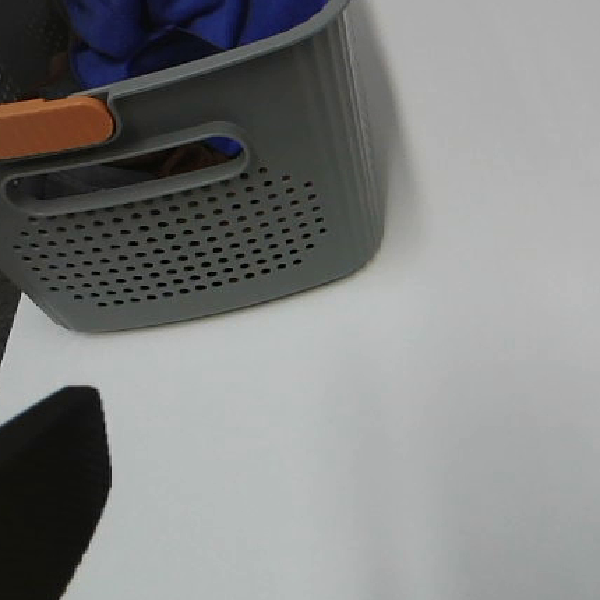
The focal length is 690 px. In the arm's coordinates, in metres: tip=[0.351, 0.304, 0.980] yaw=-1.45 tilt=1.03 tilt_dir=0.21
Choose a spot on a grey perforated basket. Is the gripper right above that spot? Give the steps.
Grey perforated basket: pixel (187, 240)
Going straight down, the gripper lands: below the picture
Offset right in the picture: about -0.128 m
Offset up in the picture: about 0.193 m
Picture right, in the arm's axes = (cos(yaw), sin(yaw)) = (cos(-1.45), sin(-1.45)) = (0.121, -0.993)
Picture up, in the arm's axes = (-sin(yaw), cos(yaw)) = (0.993, 0.121)
Move = offset right * picture right + offset up * picture up = -0.128 * (0.121, -0.993) + 0.193 * (0.993, 0.121) = (0.176, 0.150) m
Target = tip + move = (0.351, 0.304) + (0.176, 0.150) = (0.527, 0.454) m
Distance to move = sqrt(0.176^2 + 0.150^2) = 0.231 m
Lined up (within 0.02 m)? 0.231 >= 0.02, so no
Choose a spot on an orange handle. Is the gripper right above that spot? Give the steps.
Orange handle: pixel (18, 130)
Going straight down, the gripper lands: below the picture
Offset right in the picture: about -0.165 m
Offset up in the picture: about 0.177 m
Picture right, in the arm's axes = (cos(yaw), sin(yaw)) = (cos(-1.45), sin(-1.45)) = (0.121, -0.993)
Picture up, in the arm's axes = (-sin(yaw), cos(yaw)) = (0.993, 0.121)
Move = offset right * picture right + offset up * picture up = -0.165 * (0.121, -0.993) + 0.177 * (0.993, 0.121) = (0.156, 0.185) m
Target = tip + move = (0.351, 0.304) + (0.156, 0.185) = (0.507, 0.489) m
Distance to move = sqrt(0.156^2 + 0.185^2) = 0.242 m
Lined up (within 0.02 m)? 0.242 >= 0.02, so no
